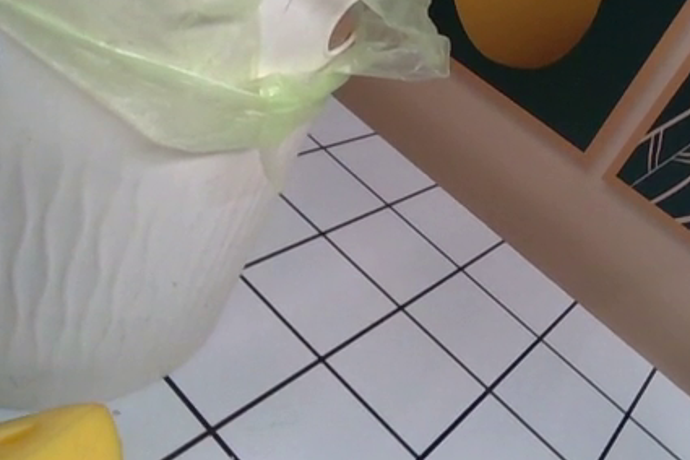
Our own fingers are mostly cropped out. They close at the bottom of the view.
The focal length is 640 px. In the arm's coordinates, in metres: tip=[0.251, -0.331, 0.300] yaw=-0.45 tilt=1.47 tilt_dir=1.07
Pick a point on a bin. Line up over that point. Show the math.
Bin: at (39, 233)
Where the gripper would land: below the image
Offset right in the image: about -0.118 m
Offset up in the image: about 0.159 m
Image right, in the arm's axes = (cos(yaw), sin(yaw)) = (cos(-0.45), sin(-0.45)) = (0.900, -0.435)
Image up, in the arm's axes = (-sin(yaw), cos(yaw)) = (0.435, 0.900)
Move = offset right * image right + offset up * image up = -0.118 * (0.900, -0.435) + 0.159 * (0.435, 0.900) = (-0.037, 0.194) m
Goal = tip + move = (0.251, -0.331) + (-0.037, 0.194) = (0.214, -0.137) m
Distance to move = sqrt((-0.037)^2 + 0.194^2) = 0.197 m
Lined up before the move (within 0.02 m)? 0.197 >= 0.02, so no
